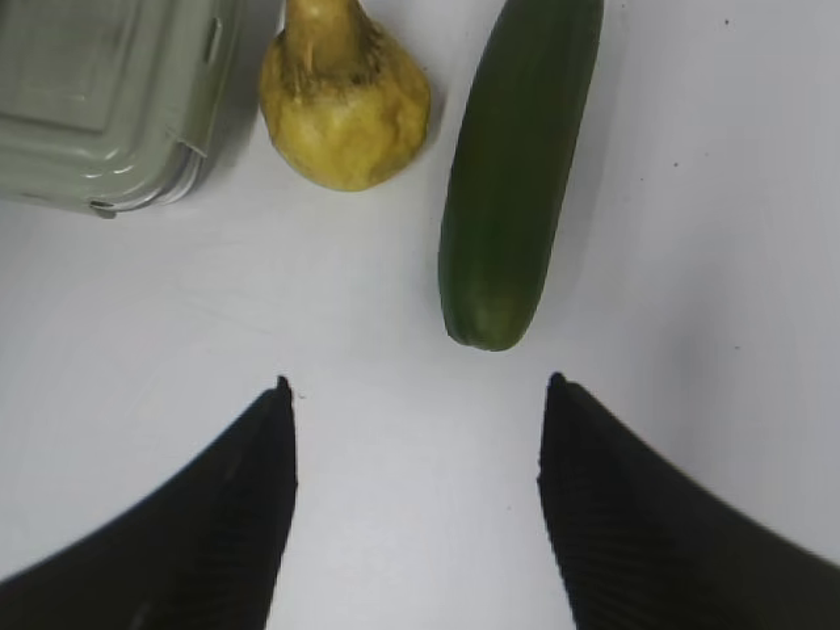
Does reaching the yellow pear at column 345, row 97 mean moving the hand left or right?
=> left
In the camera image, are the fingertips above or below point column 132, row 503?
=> above
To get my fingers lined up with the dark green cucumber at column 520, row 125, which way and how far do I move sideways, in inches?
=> right by 1.7 in
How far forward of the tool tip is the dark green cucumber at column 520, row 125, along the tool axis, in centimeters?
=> approx. 15.3 cm
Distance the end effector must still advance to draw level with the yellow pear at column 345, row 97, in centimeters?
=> approx. 13.8 cm
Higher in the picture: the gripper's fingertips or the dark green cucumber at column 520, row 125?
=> the dark green cucumber at column 520, row 125
